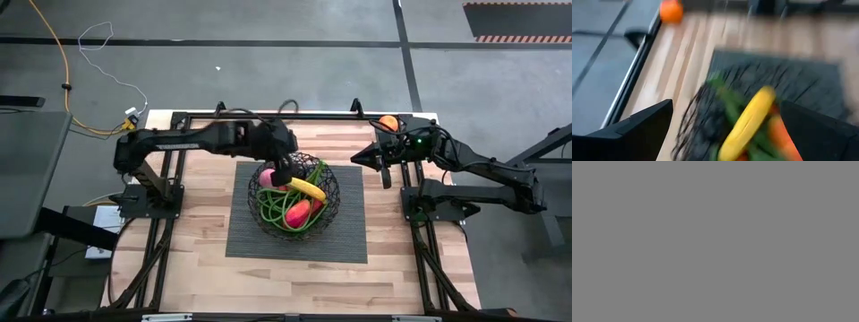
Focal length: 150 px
Input: In your own frame, how far and which ways do you need to move to touch the yellow banana at (749, 118) (inches)?
Output: Right by 1.9 in / down by 3.6 in / forward by 4.8 in
